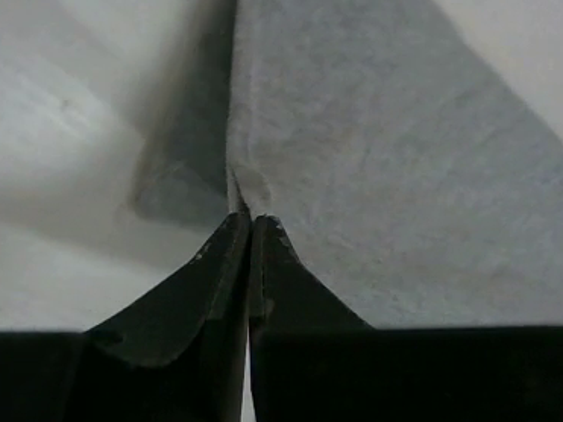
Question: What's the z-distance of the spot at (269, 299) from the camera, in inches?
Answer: 3.5 in

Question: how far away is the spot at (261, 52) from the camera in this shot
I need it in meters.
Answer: 0.230 m

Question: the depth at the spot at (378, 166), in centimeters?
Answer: 29.4 cm

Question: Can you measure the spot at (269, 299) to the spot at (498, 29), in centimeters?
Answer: 34.4 cm

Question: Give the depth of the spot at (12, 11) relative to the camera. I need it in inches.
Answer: 6.6 in

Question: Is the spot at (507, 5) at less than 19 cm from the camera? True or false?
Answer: false

